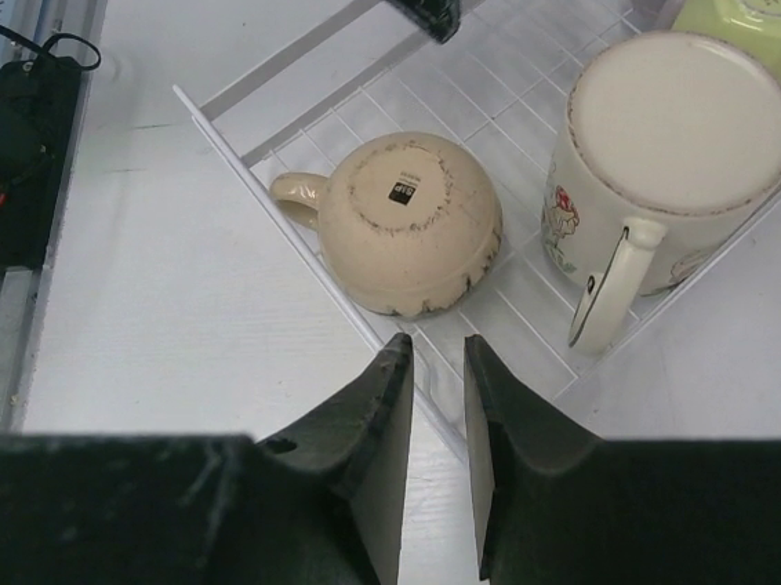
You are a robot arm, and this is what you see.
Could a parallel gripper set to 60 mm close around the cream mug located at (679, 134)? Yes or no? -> No
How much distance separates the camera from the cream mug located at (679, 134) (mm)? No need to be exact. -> About 237 mm
